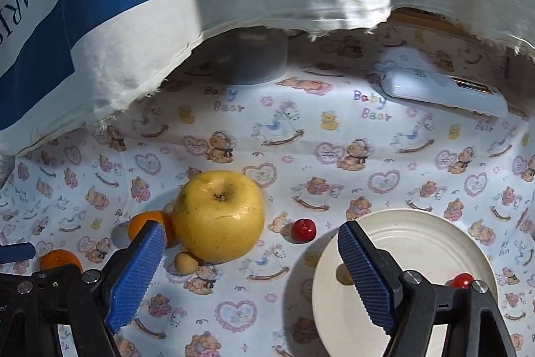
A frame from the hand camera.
Someone told to hand over the right one of the red fruit at (302, 231) and the big yellow pear at (218, 212), as seen in this photo, gives the red fruit at (302, 231). Was that wrong?
no
If the cream plate at (424, 242) were pushed sideways toward the image's middle, would it go right or left?
left
Which direction of camera yaw, right or left, would bring the cream plate at (424, 242) closer to the middle of the image?
right
To crop this photo so the red fruit at (302, 231) is cut out but the big yellow pear at (218, 212) stays in, which side should be trimmed: left or right?
right
